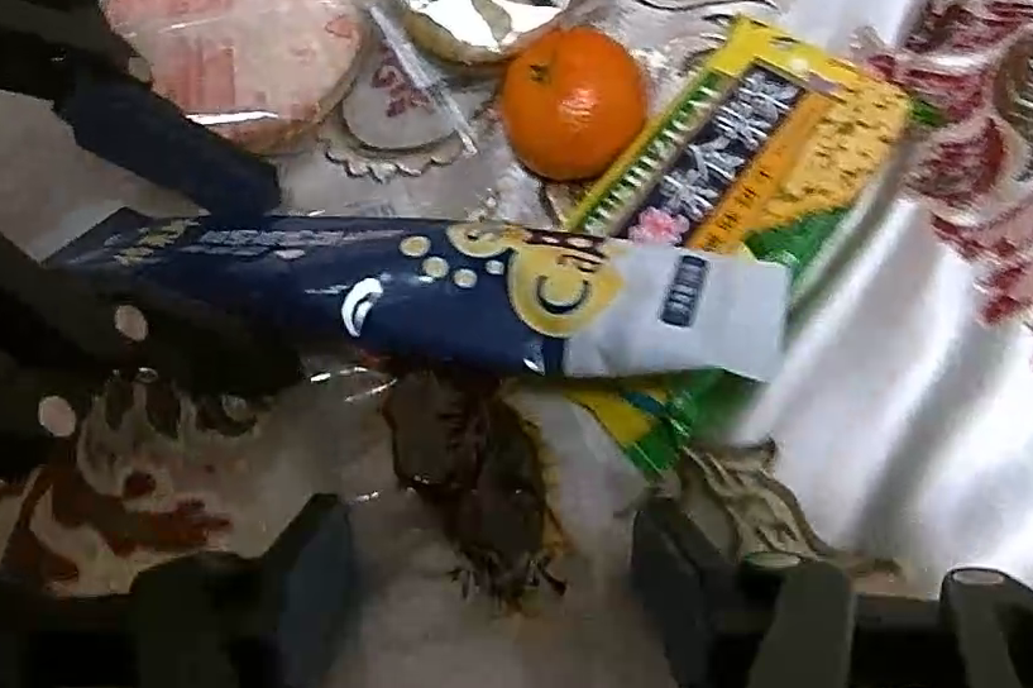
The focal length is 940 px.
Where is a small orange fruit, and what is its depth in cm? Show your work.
Pixel: (569, 94)
Endpoints: (512, 148), (632, 59)
Size in the image = √((632 - 512)² + (148 - 59)²) = 149 px
True size ≈ 3.5 cm
Distance from the camera = focal length × true size / size in the image = 940 × 3.5 / 149 = 22.1 cm
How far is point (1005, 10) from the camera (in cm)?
21.7
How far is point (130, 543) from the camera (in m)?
0.162
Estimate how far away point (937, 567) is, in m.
0.154
